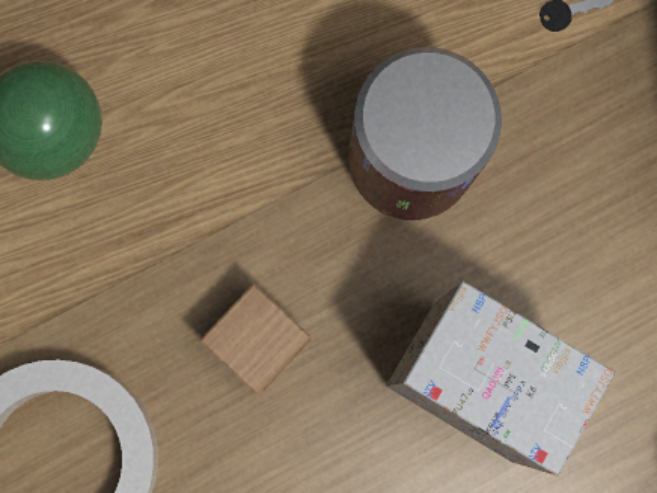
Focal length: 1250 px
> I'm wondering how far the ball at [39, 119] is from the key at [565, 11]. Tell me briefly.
Roughly 0.313 m in a straight line.
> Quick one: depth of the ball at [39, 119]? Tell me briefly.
0.666 m, roughly.
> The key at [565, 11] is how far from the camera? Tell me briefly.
Roughly 0.743 m from the viewpoint.
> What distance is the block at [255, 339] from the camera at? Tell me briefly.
0.674 m.
